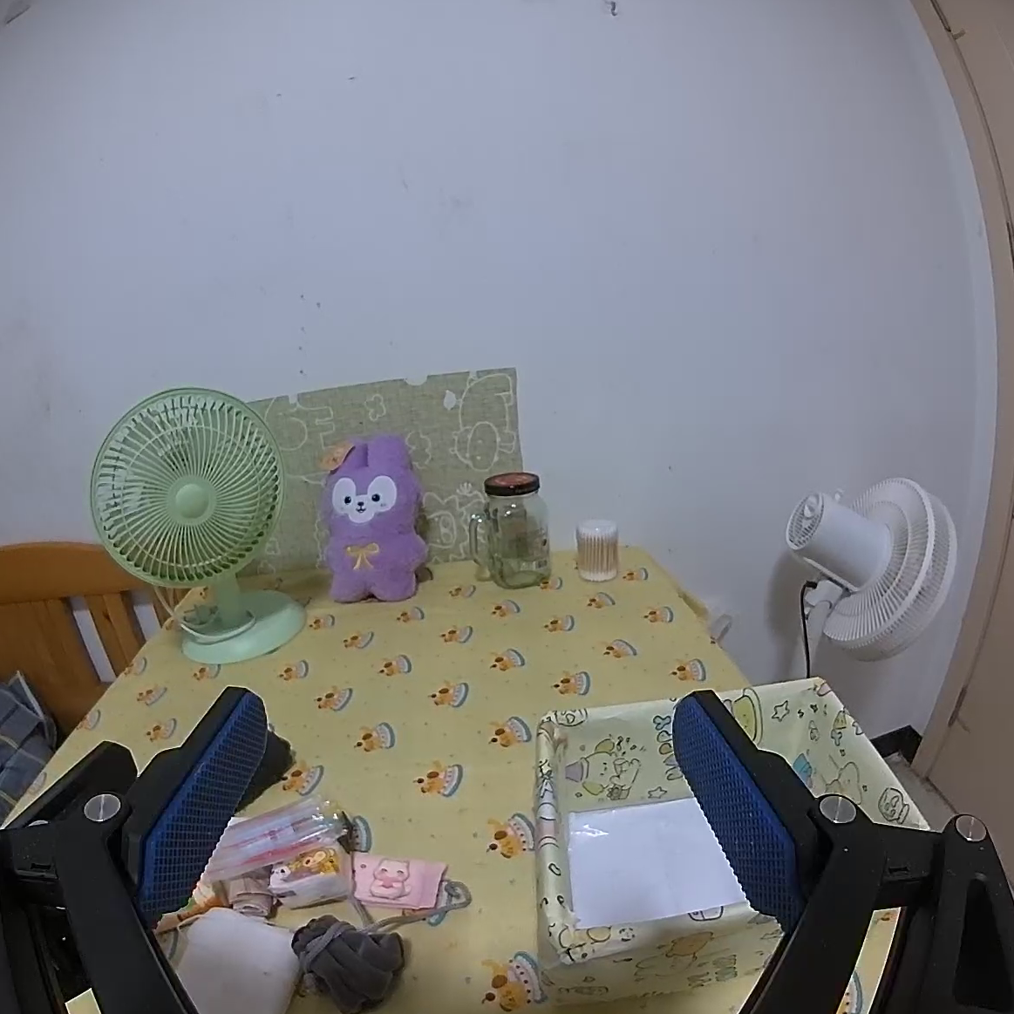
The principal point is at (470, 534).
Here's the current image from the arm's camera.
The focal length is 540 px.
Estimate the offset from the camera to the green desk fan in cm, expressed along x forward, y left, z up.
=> (48.0, 27.6, 7.2)
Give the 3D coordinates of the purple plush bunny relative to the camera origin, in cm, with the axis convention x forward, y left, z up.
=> (68.5, 11.6, -0.3)
